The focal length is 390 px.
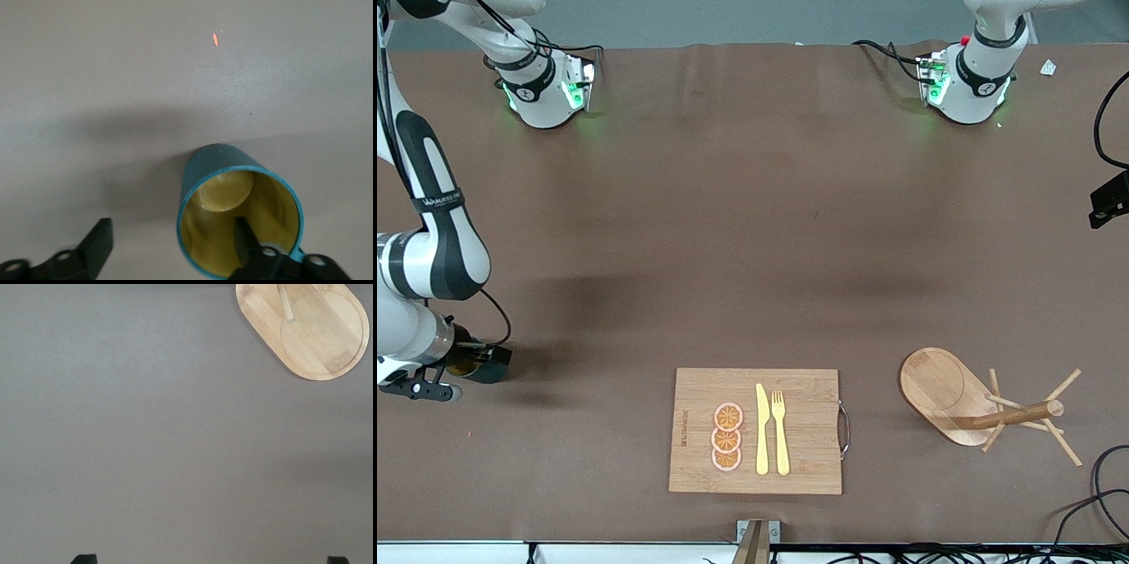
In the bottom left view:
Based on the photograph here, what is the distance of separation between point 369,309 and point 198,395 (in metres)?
0.280

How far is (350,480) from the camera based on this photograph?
572 millimetres

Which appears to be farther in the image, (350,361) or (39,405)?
(39,405)

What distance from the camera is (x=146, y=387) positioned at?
0.598 metres

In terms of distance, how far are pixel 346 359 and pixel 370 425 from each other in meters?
0.108

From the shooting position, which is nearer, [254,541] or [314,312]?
[314,312]

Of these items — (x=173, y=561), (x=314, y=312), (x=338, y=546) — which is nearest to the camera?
(x=314, y=312)

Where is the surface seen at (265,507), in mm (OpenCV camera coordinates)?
(124, 131, 597)

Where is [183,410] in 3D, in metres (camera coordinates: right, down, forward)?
(-0.003, -0.020, 0.594)

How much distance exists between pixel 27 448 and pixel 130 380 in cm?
19.7

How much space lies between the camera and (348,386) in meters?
0.554

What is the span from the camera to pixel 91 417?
61.6 cm

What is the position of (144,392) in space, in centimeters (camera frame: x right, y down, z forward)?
(-6.2, -4.7, 59.9)

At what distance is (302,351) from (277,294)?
0.088 m

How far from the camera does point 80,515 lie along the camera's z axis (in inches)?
25.22

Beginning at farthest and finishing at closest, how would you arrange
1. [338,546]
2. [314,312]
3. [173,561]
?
[173,561], [338,546], [314,312]

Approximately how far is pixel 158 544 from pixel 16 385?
1.081 feet

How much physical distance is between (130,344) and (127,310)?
0.161 feet

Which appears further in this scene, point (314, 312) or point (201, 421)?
point (201, 421)

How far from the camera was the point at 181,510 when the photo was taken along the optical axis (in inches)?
24.27

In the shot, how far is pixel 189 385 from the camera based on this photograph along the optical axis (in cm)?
58.8

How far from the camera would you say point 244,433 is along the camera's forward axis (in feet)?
1.923

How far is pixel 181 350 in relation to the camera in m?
0.583
